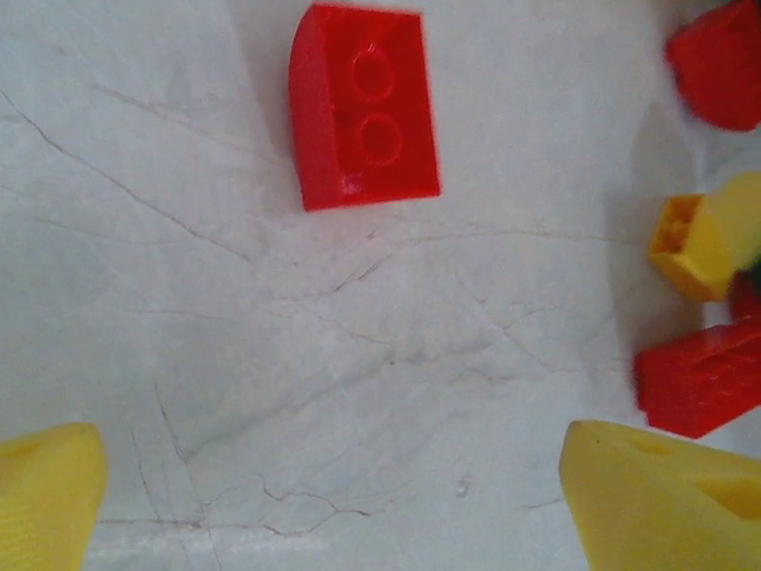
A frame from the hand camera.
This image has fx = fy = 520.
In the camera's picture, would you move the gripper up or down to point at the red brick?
Needs to go up.
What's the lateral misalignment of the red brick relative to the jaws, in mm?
Around 8 millimetres right.
